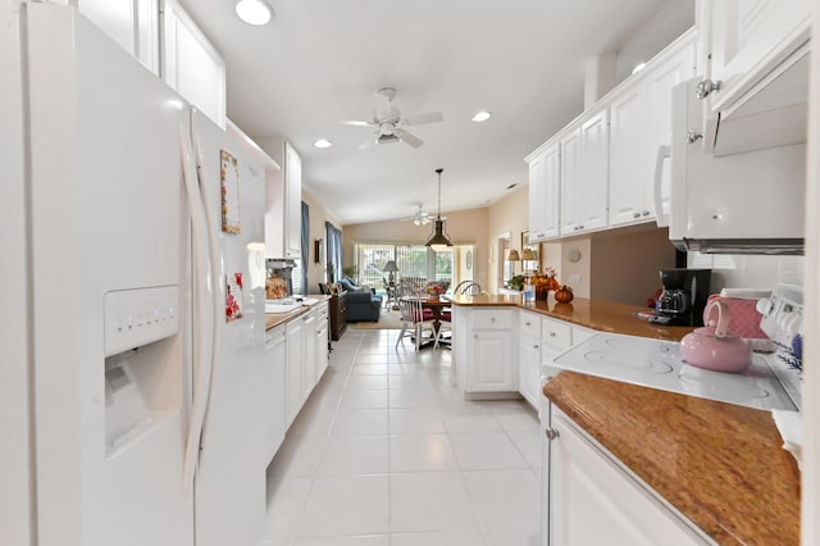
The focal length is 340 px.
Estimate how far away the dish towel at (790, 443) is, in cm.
61.9
